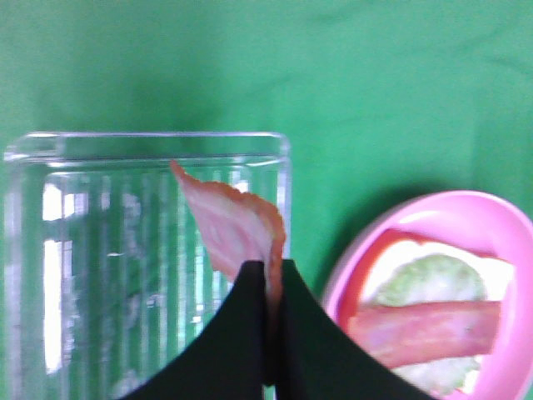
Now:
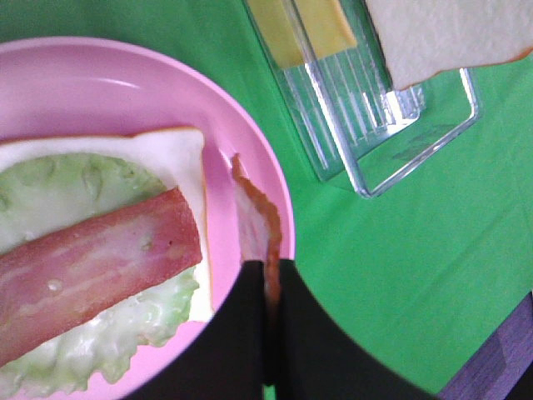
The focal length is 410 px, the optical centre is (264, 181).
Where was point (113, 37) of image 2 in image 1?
[470, 186]
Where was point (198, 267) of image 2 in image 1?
[480, 355]
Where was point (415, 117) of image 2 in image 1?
out of view
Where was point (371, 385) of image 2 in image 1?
on the gripper
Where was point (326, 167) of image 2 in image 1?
out of view
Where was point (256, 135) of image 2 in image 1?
out of view
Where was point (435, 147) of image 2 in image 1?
out of view
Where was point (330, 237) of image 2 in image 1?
out of view
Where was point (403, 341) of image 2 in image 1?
out of view
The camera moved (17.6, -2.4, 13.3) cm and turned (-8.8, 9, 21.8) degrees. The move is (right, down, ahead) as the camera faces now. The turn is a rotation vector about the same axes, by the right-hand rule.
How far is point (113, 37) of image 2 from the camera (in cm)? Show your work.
Same point in image 1: (470, 186)
Lens distortion: small
Without the rotation = (470, 186) rotated by (8.8, -9, -21.8) degrees = (376, 63)
Disparity in x = 376 − 113 = 263 px
Pixels from centre = 376 − 264 = 112 px
Depth = (focal length × move right − pixels from centre × move ahead) / disparity = (410 × 17.6 − 112 × 13.3) / 263 = (7216 − 1489.6) / 263 = 5726.4 / 263 = 21.8 cm
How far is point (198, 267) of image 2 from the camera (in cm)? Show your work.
Same point in image 1: (480, 355)
Lens distortion: small
Without the rotation = (480, 355) rotated by (8.8, -9, -21.8) degrees = (430, 207)
Disparity in x = 430 − 198 = 232 px
Pixels from centre = 430 − 264 = 166 px
Depth = (focal length × move right − pixels from centre × move ahead) / disparity = (410 × 17.6 − 166 × 13.3) / 232 = (7216 − 2207.8) / 232 = 5008.2 / 232 = 21.6 cm
